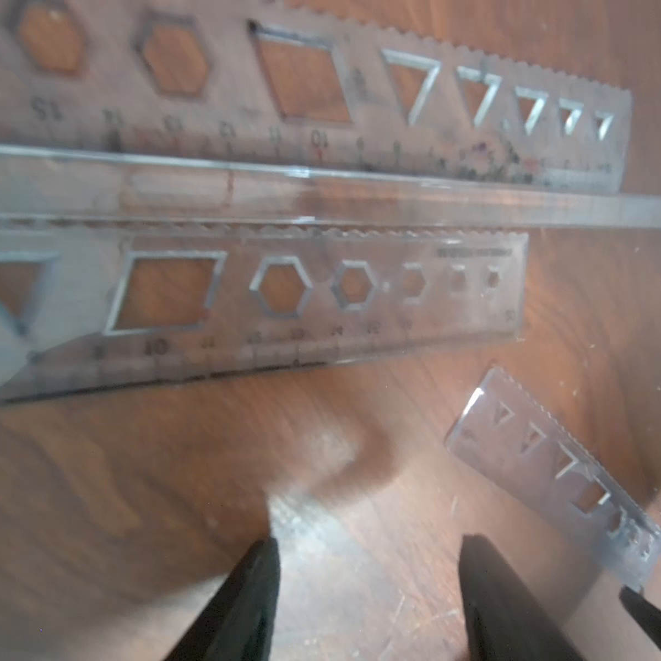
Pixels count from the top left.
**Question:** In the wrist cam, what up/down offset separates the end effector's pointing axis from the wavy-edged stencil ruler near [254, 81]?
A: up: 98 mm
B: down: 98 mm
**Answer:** A

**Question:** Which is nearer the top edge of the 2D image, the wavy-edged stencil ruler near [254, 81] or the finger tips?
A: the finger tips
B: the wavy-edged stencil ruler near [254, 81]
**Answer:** B

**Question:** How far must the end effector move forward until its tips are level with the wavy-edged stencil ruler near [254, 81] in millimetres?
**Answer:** 32 mm.

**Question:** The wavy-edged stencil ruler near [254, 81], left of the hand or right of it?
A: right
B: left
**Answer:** B

